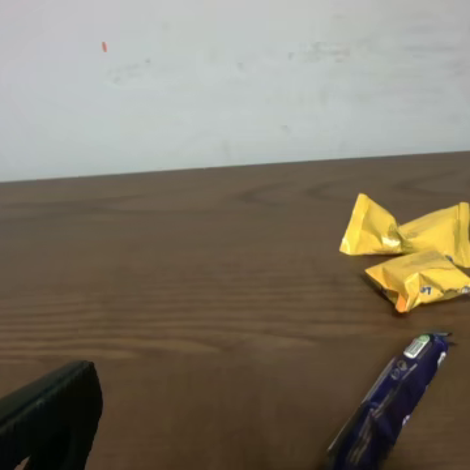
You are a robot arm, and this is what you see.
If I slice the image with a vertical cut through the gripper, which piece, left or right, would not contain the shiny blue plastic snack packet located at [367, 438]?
Left

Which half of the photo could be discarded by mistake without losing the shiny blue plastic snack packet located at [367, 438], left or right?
Left

